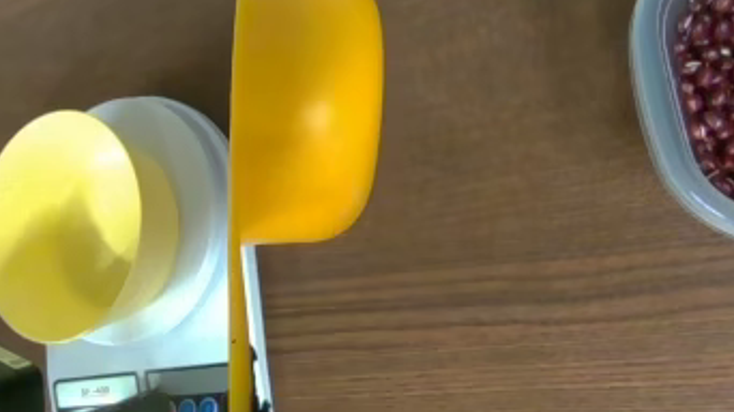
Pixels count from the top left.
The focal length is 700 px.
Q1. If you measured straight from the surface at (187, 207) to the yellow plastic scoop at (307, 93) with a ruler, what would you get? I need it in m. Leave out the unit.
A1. 0.27

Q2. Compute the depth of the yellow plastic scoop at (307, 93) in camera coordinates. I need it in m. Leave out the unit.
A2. 0.11

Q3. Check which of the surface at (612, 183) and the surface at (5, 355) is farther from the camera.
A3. surface at (612, 183)

